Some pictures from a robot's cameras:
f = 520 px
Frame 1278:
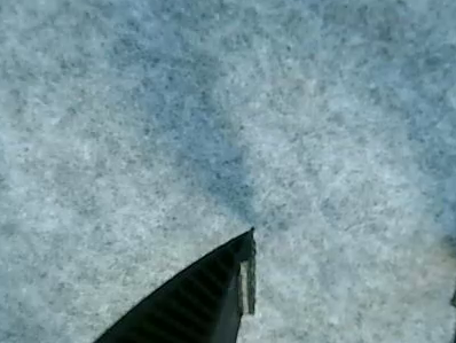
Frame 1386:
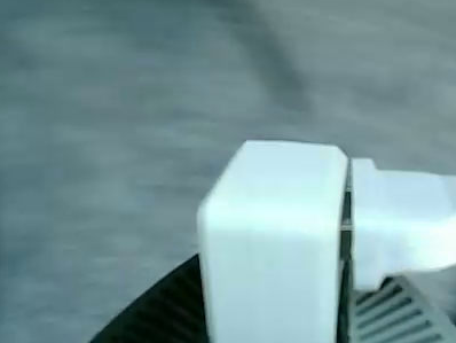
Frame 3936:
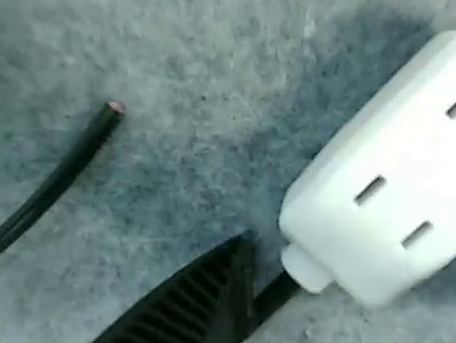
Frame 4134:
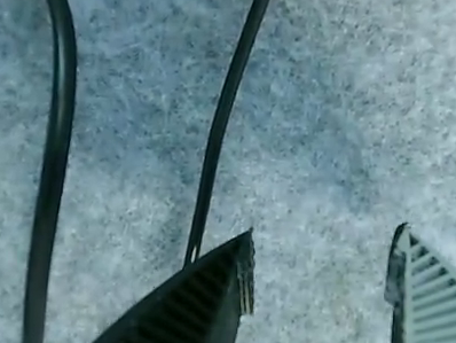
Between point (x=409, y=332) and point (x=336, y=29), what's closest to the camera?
point (x=409, y=332)
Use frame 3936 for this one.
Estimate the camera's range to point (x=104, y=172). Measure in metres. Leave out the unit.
0.139
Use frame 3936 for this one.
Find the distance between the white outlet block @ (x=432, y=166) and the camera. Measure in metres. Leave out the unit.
0.099
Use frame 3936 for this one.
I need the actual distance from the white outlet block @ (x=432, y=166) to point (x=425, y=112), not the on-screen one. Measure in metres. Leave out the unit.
0.011
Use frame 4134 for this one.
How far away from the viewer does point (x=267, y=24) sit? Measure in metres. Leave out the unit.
0.166
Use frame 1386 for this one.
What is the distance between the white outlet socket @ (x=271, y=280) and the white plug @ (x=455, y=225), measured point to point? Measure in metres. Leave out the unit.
0.035
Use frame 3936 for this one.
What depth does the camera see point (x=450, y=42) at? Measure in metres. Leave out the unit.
0.095
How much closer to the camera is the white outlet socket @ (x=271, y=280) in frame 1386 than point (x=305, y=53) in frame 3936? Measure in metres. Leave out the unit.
0.030
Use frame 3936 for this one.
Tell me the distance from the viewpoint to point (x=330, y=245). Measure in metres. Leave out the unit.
0.108
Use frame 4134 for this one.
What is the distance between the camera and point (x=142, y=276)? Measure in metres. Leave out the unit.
0.182
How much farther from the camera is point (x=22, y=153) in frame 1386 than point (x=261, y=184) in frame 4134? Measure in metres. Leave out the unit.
0.050
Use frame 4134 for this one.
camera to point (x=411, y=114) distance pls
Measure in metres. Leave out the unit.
0.165
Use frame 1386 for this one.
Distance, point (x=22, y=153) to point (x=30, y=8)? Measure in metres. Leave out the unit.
0.059
